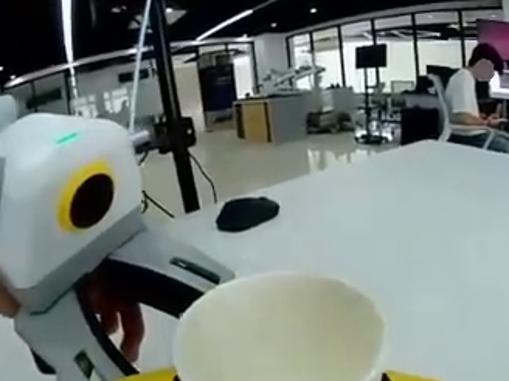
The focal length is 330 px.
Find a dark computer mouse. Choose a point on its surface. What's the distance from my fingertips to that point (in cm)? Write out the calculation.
Where the fingertips would meet: at (306, 353), depth ≈ 12.8 cm
Dark computer mouse: at (241, 214), depth ≈ 49.4 cm
Forward = object depth − fingertip depth = 49.4 − 12.8 = 36.6 cm
Right of the fingertips ≈ -6.8 cm
Down from the fingertips ≈ -6.3 cm
Total distance = √(forward² + right² + down²) = √(36.6² + (-6.8)² + (-6.3)²) = 37.8 cm
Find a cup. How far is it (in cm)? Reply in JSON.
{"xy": [275, 349], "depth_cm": 12.0}
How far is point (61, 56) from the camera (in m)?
4.523
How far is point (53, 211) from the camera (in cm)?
9.8
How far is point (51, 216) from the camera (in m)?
0.098
